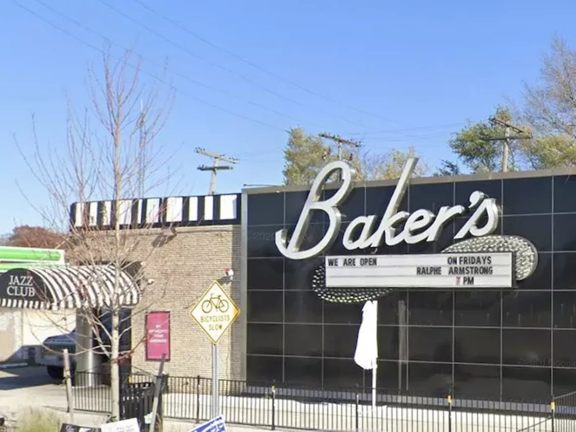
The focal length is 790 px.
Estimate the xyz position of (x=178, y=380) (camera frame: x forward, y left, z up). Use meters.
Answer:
(23.07, 3.20, -4.79)

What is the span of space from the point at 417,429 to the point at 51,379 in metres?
16.2

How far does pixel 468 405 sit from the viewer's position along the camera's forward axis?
19481 mm

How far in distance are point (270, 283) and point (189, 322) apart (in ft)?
9.74

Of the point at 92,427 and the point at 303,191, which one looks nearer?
the point at 92,427

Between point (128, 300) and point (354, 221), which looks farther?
point (354, 221)

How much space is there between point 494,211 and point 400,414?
544 cm

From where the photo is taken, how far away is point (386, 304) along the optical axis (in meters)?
20.9

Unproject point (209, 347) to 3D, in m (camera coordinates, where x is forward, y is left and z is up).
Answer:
(23.49, 2.32, -3.88)

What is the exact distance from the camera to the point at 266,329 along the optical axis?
22.6 metres

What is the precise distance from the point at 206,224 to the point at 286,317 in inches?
151

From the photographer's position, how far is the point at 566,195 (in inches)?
746

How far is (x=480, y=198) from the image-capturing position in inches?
776

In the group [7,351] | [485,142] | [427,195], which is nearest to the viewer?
[427,195]

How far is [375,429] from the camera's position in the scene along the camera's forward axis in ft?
55.8

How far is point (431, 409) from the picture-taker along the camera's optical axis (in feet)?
64.8

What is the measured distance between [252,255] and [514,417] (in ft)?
27.6

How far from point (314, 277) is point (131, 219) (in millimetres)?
7946

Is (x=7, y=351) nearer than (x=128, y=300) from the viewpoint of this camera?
No

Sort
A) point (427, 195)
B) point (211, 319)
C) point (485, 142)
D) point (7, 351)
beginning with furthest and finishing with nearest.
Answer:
point (485, 142), point (7, 351), point (427, 195), point (211, 319)

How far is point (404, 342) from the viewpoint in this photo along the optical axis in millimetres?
20665

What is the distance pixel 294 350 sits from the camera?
72.6ft

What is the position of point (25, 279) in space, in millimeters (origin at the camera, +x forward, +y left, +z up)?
(20918, 6945, -1668)
